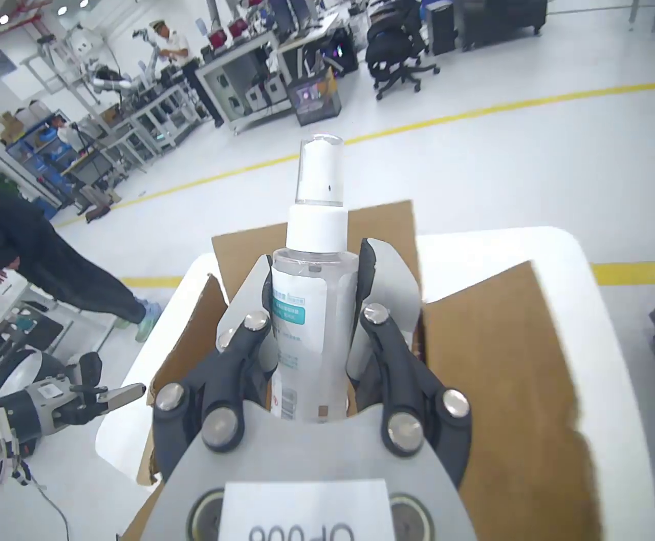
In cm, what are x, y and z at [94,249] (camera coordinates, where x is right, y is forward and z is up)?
(-274.4, 294.5, 17.8)

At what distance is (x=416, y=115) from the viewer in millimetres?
2038

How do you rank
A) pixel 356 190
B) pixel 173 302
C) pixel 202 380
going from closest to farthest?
pixel 202 380 → pixel 173 302 → pixel 356 190

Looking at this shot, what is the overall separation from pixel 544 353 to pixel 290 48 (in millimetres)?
3201

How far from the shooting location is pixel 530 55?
1.983m

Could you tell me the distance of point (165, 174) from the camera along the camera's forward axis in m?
3.638

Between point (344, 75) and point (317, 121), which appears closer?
point (317, 121)

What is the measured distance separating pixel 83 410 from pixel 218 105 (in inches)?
152.81

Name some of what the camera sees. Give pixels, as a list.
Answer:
- clear spray bottle [312, 308]

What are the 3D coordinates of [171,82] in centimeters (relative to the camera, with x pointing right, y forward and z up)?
(-249.4, 402.9, 311.2)

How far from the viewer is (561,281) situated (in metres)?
0.380

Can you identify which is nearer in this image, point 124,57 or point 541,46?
point 541,46

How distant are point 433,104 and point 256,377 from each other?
263.3 centimetres

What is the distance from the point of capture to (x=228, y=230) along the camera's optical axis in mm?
2044

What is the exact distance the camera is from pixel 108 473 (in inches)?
45.09

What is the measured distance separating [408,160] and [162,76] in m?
4.594

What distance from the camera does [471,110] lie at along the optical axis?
5.887 feet

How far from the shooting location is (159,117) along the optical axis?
4.002 m
